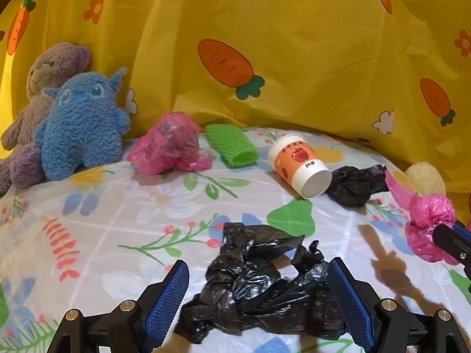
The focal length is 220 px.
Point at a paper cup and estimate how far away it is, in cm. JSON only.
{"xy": [291, 156], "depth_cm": 28.9}
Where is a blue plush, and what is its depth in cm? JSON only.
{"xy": [83, 128], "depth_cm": 25.0}
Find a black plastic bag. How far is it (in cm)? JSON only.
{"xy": [352, 187], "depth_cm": 26.9}
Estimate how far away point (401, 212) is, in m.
0.298
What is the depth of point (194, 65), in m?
0.342
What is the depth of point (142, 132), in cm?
37.2
